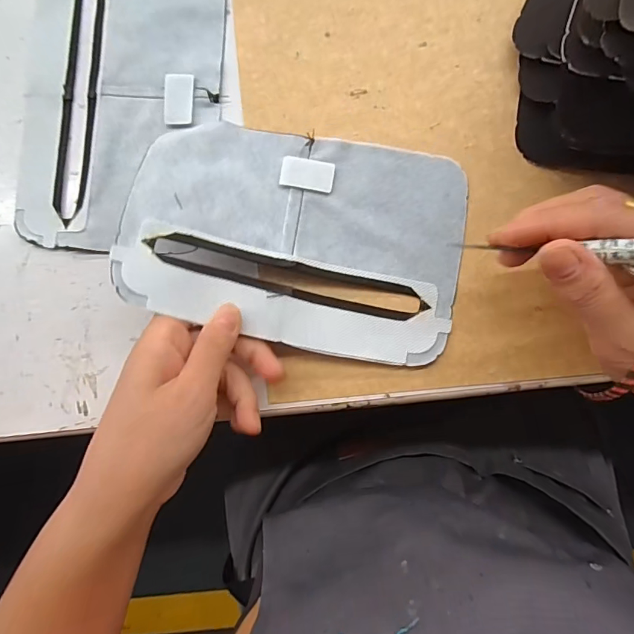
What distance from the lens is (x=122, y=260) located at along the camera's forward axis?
22.7 cm

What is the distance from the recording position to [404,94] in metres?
0.27

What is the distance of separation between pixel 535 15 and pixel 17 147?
33.5 centimetres

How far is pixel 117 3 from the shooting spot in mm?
279

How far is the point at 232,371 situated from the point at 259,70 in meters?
0.19

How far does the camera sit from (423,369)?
0.26 metres

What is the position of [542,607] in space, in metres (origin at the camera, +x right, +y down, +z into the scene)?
(0.097, 0.125, 0.189)

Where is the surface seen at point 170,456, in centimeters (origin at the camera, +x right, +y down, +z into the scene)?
(-6.8, 6.5, 20.3)

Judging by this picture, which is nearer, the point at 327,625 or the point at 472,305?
the point at 327,625

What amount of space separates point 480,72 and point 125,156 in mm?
232

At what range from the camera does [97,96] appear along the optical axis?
0.901 feet

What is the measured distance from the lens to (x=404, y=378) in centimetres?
26.2

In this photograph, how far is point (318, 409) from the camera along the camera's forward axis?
267 mm

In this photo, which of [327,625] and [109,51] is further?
[109,51]

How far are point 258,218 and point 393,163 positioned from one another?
0.300 ft

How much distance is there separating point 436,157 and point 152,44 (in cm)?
19.9

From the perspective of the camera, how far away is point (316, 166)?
0.26 metres

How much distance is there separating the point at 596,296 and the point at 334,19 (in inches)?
9.12

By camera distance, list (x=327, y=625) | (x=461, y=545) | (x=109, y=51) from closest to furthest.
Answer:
(x=327, y=625)
(x=461, y=545)
(x=109, y=51)

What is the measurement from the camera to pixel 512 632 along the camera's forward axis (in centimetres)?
18.2

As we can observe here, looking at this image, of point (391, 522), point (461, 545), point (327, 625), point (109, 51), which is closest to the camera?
point (327, 625)

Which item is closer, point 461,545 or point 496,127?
point 461,545

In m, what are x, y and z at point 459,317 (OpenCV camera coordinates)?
(0.087, 0.000, 0.262)
